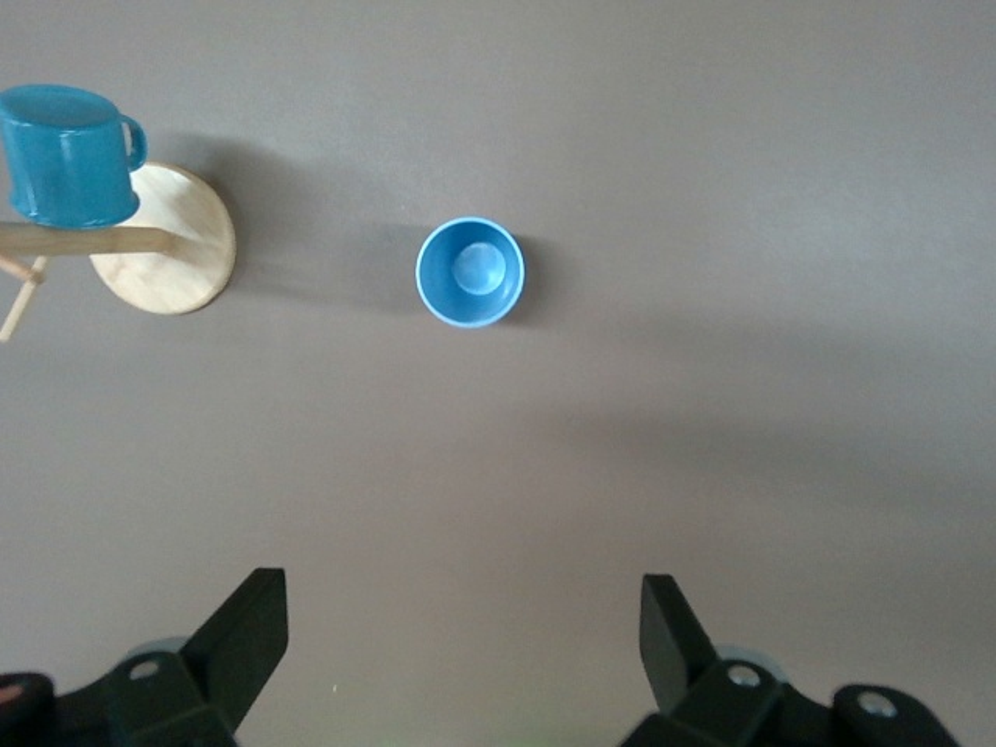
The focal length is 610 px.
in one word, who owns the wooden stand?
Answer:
unknown
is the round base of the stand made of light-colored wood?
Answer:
yes, it looks like light-colored wood.
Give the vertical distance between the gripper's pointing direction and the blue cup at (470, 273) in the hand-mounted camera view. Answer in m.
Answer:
up: 0.124 m
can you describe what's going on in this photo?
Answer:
a plain grayish surface is seen from above, with a blue cup standing open side up and a wooden stand with a round base at the left. a teal mug hangs upside down on the stand. two black gripper fingers poke in from the bottom corners.
